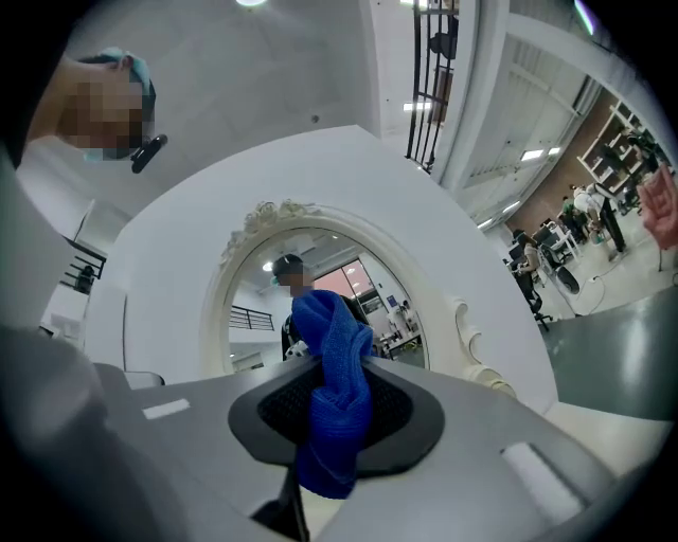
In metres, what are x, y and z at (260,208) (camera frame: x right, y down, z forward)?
(-0.207, -0.177, 0.386)

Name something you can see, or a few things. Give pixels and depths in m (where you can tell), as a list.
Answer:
- mirror [261,317]
- cloth [331,392]: 0.077 m

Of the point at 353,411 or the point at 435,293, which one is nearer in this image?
the point at 353,411

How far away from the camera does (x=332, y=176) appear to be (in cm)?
47.8

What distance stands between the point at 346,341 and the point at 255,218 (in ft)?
1.339

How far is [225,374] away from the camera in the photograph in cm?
30.5

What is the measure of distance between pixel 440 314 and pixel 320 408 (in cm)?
26.9

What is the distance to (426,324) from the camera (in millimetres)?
267

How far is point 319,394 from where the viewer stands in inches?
2.99

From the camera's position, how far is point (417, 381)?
0.209ft

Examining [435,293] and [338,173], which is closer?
[435,293]

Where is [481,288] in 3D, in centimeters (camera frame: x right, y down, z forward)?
(31.2, 3.1, 27.9)

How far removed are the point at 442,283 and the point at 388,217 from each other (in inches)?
7.92

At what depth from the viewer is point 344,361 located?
8.7 centimetres

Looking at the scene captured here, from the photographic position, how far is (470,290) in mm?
281

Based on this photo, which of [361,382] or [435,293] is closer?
[361,382]

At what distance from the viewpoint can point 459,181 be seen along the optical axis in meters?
1.919

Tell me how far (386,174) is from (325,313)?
51.2 centimetres
